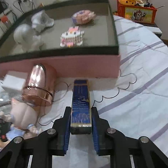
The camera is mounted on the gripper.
Tell me if the blue box at pixel 81,103 would slide into a 4 centimetres opening without touching the sides.
yes
The blue box at pixel 81,103 — depth? Use a full sentence.
The depth of the blue box at pixel 81,103 is 11 centimetres.
